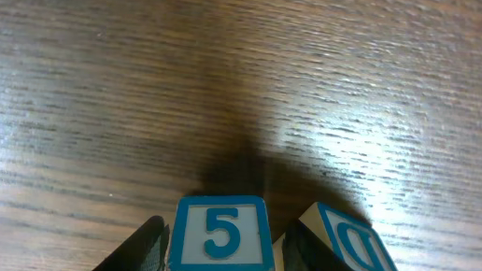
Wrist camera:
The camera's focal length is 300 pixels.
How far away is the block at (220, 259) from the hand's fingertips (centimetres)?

Roughly 1.6 centimetres.

